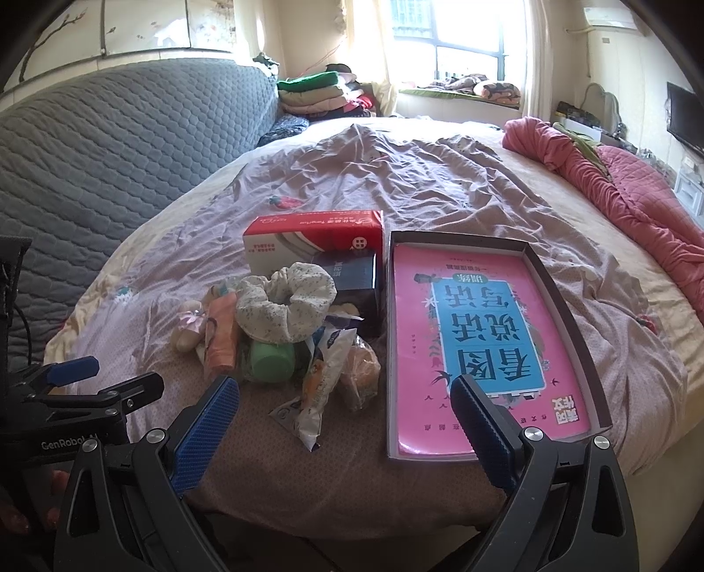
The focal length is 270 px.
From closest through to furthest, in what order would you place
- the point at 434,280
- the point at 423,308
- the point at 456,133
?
the point at 423,308, the point at 434,280, the point at 456,133

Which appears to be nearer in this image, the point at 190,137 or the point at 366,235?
the point at 366,235

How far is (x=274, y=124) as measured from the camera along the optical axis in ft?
4.587

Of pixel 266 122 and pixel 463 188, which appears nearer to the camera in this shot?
pixel 463 188

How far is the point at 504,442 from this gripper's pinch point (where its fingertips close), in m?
0.081

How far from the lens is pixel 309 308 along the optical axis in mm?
225

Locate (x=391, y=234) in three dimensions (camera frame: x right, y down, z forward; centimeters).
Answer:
(6.4, -9.6, 37.8)

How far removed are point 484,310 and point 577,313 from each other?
15.6 cm

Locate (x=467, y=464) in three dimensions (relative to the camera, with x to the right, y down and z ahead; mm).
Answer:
(103, 141, 187)

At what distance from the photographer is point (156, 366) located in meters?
0.269

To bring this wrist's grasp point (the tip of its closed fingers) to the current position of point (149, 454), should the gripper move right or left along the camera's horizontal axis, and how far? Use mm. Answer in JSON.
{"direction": "left", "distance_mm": 58}

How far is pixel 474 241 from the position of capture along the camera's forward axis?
14.64 inches

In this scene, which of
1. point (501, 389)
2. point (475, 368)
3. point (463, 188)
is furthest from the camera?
point (463, 188)

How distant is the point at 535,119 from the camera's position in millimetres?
776

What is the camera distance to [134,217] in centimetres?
55.4

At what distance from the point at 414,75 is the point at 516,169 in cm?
292.2

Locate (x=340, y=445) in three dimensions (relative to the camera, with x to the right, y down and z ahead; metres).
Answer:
(-0.006, 0.124, 0.211)

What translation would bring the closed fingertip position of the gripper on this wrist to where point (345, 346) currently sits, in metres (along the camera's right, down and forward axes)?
(-0.003, -0.002, 0.081)

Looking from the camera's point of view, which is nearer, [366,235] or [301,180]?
[366,235]

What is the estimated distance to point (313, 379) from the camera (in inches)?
8.23

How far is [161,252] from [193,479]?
529mm

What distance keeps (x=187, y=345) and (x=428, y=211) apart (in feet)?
1.507

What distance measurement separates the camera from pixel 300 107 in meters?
1.544

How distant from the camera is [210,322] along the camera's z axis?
26.1 centimetres

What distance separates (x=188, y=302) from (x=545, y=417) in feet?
1.400

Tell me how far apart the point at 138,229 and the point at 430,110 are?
9.597ft

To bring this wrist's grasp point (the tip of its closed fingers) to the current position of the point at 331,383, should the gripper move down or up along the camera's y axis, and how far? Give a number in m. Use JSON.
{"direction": "down", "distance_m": 0.027}
